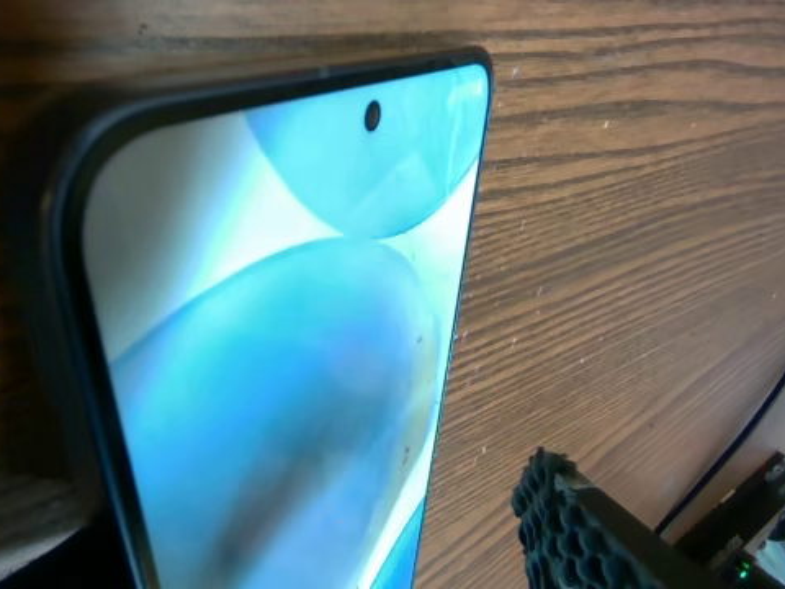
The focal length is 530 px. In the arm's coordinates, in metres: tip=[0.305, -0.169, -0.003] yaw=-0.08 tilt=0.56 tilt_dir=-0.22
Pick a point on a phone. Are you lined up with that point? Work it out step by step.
Phone: pixel (239, 211)
Going straight down, the gripper lands at: (339, 482)
Offset right in the image ~ -0.014 m
Offset up in the image ~ 0.055 m
Image right, in the arm's axes = (cos(yaw), sin(yaw)) = (cos(-0.08), sin(-0.08)) = (0.997, -0.080)
Image up, in the arm's axes = (-sin(yaw), cos(yaw)) = (0.080, 0.997)
Move = offset right * image right + offset up * image up = -0.014 * (0.997, -0.080) + 0.055 * (0.080, 0.997) = (-0.010, 0.056) m
Target = tip + move = (0.305, -0.169) + (-0.010, 0.056) = (0.295, -0.113) m
Length of the move = sqrt((-0.010)**2 + 0.056**2) = 0.057 m
Lined up (within 0.02 m)? 0.057 >= 0.02, so no
